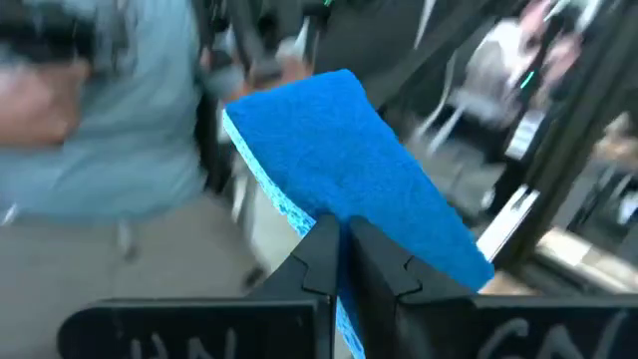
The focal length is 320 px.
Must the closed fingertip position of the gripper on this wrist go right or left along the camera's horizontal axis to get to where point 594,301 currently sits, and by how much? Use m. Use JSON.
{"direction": "right", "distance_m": 0.020}

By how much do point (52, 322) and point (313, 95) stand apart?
0.522 m

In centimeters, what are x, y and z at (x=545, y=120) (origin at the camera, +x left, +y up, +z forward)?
(-23.8, 5.8, 33.3)

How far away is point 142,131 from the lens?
0.598m

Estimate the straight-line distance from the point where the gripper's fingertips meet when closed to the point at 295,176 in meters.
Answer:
0.026

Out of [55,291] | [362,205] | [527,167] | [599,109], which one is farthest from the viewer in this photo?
[55,291]

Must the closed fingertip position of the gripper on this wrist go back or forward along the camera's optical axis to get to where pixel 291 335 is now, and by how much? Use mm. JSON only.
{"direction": "back", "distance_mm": 75}

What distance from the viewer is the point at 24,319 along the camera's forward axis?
1.403 ft

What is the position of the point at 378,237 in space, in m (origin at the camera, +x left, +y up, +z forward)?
(-0.016, -0.016, 0.085)

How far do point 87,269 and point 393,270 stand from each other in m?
0.584

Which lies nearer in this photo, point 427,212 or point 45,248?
point 427,212

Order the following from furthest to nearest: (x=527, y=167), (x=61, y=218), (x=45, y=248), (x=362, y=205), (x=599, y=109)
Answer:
(x=61, y=218)
(x=45, y=248)
(x=527, y=167)
(x=599, y=109)
(x=362, y=205)

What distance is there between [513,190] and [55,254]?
0.658 m

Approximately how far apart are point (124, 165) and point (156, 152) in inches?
2.51

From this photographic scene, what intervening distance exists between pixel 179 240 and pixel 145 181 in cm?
13.7

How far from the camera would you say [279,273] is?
0.067m

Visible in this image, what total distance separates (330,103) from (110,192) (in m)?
0.593

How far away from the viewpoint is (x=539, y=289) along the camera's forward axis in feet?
1.156

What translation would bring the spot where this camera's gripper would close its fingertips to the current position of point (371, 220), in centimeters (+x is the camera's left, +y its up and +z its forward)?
(-0.8, 0.3, 0.2)

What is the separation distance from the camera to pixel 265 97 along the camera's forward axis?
0.394 feet

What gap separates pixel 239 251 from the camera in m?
0.585

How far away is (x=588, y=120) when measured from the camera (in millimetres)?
293

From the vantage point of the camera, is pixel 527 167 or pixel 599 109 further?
pixel 527 167

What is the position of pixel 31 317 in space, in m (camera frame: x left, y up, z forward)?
(0.384, -0.191, 0.431)

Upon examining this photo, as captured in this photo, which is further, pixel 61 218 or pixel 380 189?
pixel 61 218

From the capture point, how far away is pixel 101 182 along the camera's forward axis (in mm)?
570

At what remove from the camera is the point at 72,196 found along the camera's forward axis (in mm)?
556
